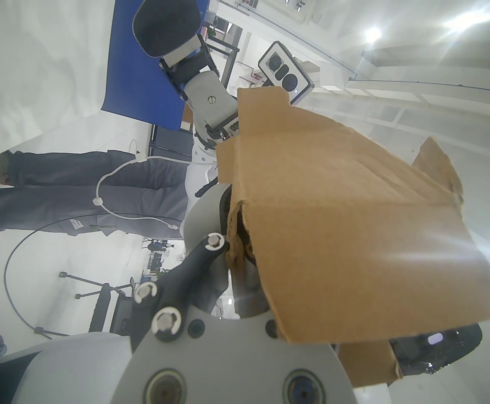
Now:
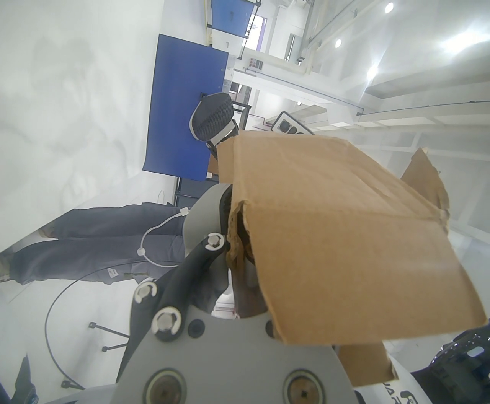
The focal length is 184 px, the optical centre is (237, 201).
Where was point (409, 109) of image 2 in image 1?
[400, 82]
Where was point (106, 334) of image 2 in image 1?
[79, 283]
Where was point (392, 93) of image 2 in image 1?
[388, 62]
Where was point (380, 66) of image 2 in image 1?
[381, 30]
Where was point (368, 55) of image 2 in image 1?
[371, 15]
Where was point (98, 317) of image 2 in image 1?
[69, 267]
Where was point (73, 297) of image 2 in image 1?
[39, 248]
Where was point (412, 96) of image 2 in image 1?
[405, 69]
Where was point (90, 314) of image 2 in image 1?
[59, 264]
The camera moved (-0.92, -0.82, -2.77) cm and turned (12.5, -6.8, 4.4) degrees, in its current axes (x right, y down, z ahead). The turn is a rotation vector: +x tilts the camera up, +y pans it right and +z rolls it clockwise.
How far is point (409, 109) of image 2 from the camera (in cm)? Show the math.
In image 1: (400, 82)
Lens distortion: too large to triangulate
Estimated depth ≈ 386.6 cm
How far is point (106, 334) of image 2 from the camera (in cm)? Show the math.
In image 1: (79, 283)
Lens distortion: too large to triangulate
Estimated depth ≈ 182.0 cm
